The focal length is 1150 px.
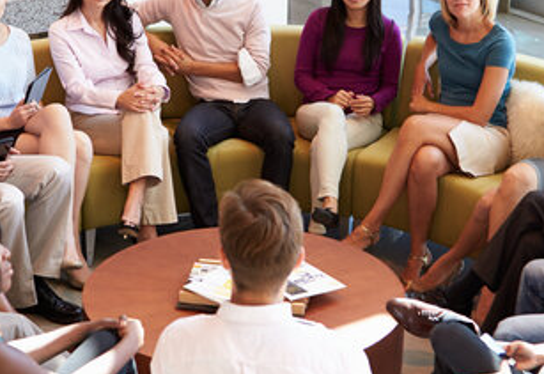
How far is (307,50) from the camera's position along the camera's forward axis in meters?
4.94

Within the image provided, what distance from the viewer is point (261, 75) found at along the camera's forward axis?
494 centimetres

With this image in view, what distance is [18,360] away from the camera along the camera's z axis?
2.46 metres

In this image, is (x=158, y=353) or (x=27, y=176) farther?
(x=27, y=176)

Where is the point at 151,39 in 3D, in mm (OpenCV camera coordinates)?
(-530, -646, 5044)

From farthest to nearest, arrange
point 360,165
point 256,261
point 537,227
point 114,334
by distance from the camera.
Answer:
point 360,165
point 537,227
point 114,334
point 256,261

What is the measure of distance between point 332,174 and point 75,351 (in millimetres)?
2016

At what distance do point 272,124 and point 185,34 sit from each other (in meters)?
0.62

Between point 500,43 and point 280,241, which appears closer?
point 280,241

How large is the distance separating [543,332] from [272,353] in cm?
126

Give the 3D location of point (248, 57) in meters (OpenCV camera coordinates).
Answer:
(-0.10, -0.55, 4.92)

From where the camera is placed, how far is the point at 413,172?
14.8ft

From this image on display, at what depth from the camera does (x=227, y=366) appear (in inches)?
90.5

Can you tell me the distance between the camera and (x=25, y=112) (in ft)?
14.6

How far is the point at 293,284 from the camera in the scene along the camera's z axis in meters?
3.65

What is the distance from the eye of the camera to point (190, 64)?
195 inches

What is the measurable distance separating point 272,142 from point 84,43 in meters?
0.88

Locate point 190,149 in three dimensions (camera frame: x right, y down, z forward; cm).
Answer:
(-33, -15, 467)

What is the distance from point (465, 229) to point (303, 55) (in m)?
1.11

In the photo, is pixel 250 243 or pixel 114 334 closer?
pixel 250 243

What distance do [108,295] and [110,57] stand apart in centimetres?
143

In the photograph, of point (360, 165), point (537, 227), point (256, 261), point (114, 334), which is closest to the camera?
point (256, 261)

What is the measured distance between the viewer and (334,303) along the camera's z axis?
11.9ft
